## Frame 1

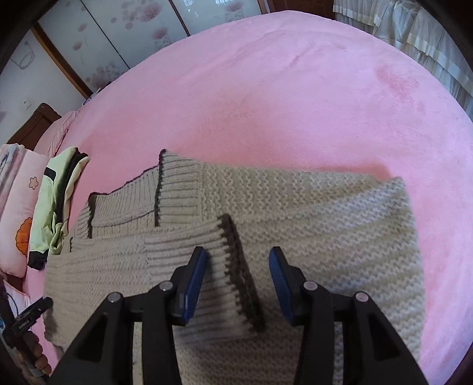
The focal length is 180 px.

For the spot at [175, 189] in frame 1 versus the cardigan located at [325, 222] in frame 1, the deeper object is the spot at [175, 189] in frame 1.
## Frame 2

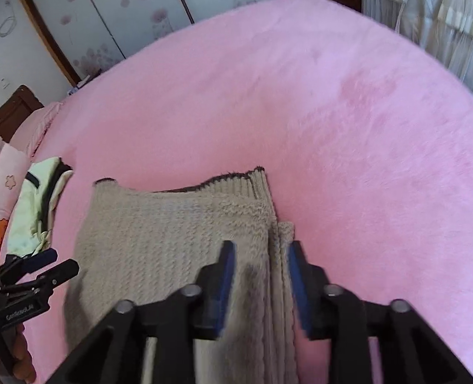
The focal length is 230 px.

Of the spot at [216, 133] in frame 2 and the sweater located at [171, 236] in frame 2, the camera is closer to the sweater located at [171, 236] in frame 2.
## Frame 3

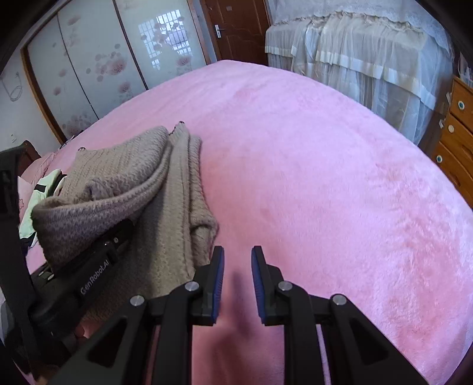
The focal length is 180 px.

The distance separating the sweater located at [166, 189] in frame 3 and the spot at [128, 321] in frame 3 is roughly 14.2 centimeters.
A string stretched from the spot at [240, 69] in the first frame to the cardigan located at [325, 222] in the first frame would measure 30.3 centimeters.
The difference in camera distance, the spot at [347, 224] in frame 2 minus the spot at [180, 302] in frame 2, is 11.5 centimeters.
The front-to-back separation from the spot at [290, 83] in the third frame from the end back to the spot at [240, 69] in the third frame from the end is 6.0 centimeters.
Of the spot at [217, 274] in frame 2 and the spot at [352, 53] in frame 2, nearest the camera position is the spot at [217, 274] in frame 2.
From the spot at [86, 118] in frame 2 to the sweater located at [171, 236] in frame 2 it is 76.7 centimeters.
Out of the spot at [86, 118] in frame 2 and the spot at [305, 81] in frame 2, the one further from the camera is the spot at [86, 118] in frame 2.
